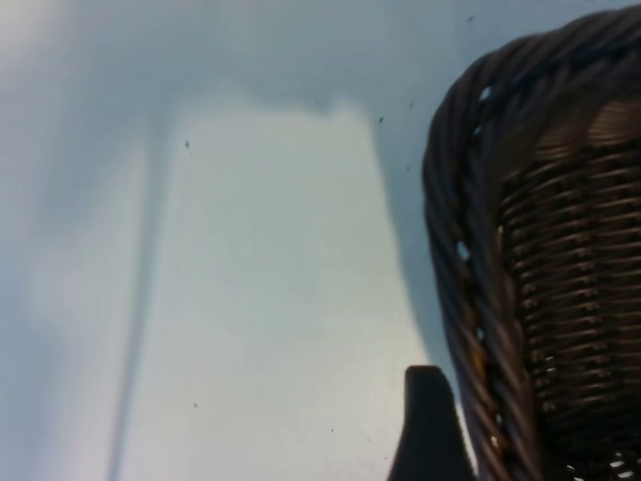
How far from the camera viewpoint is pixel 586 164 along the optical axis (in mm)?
181

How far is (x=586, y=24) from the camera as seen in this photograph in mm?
165

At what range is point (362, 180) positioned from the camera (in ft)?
0.586

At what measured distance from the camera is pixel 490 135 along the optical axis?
170 millimetres

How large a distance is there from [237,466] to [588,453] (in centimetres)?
12.8

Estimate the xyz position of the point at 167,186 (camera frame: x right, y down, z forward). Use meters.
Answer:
(-0.055, -0.014, 0.179)

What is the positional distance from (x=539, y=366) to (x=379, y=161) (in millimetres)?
93

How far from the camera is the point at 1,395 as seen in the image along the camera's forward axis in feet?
0.617

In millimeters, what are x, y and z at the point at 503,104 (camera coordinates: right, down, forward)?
(57, -40, 170)

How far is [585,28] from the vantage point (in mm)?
165

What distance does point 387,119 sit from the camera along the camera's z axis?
17.6cm

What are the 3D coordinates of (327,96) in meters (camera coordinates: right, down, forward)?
(0.000, -0.044, 0.175)

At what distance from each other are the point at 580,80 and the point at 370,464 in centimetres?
15.1

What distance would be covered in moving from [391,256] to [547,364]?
0.069 m

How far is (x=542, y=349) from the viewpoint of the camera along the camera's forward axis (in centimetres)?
18.6

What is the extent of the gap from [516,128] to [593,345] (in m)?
0.083

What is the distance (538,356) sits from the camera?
186 millimetres
